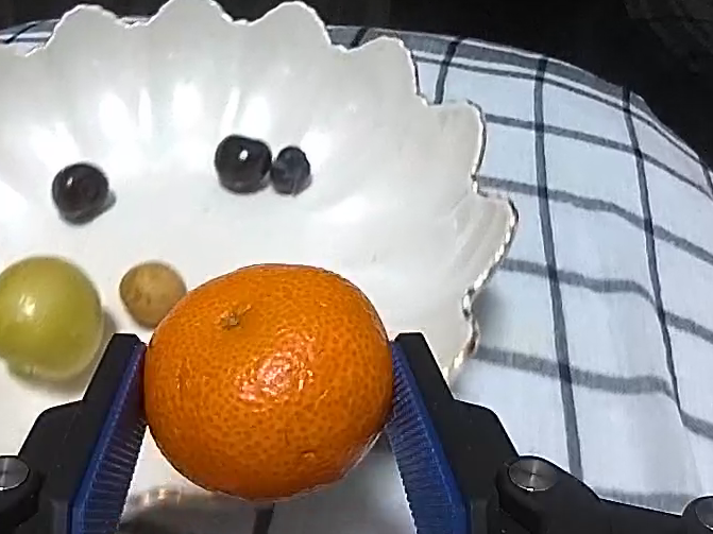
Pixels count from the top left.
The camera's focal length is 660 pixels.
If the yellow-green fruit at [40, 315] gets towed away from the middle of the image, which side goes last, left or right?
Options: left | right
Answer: right
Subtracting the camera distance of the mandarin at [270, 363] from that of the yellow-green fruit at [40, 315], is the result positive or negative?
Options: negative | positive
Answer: positive
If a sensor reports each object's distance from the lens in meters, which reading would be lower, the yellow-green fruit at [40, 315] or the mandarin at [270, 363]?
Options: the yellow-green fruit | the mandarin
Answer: the mandarin
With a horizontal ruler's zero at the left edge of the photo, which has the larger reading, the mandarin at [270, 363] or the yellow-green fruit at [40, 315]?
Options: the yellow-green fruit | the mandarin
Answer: the mandarin
